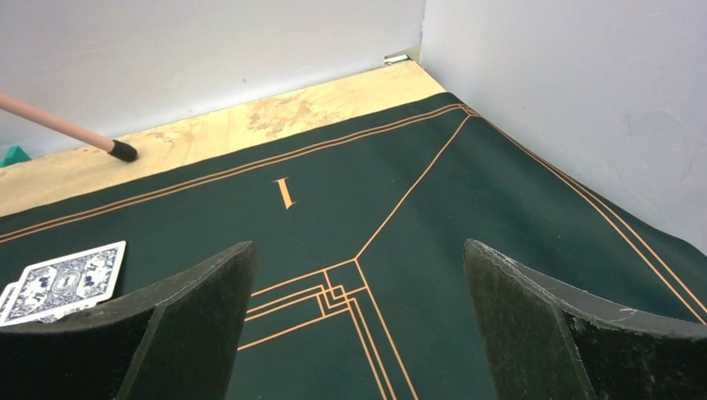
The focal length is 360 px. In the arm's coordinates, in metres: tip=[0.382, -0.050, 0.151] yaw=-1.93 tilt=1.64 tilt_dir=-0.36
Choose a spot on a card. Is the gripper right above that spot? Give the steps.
Card: pixel (65, 283)
Going straight down, the gripper lands at: (376, 387)
Offset right in the picture: about -0.257 m
Offset up in the picture: about 0.084 m
Picture right, in the arm's axes = (cos(yaw), sin(yaw)) = (cos(-1.93), sin(-1.93)) = (-0.352, -0.936)
Picture up, in the arm's axes = (-sin(yaw), cos(yaw)) = (0.936, -0.352)
Move = offset right * picture right + offset up * picture up = -0.257 * (-0.352, -0.936) + 0.084 * (0.936, -0.352) = (0.169, 0.211) m
New position = tip + move = (0.382, -0.050) + (0.169, 0.211) = (0.551, 0.161) m
Length of the move = sqrt(0.169^2 + 0.211^2) = 0.270 m
Lined up (within 0.02 m)? 0.270 >= 0.02, so no
